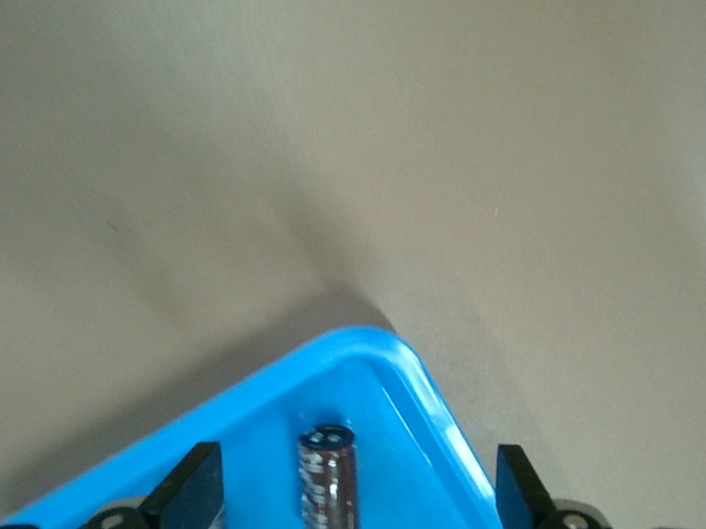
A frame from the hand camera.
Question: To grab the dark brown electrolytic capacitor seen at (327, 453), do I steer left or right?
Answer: Left

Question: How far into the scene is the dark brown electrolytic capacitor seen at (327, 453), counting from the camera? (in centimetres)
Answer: 24.1 centimetres

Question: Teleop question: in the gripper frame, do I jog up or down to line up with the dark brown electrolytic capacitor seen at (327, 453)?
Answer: Down

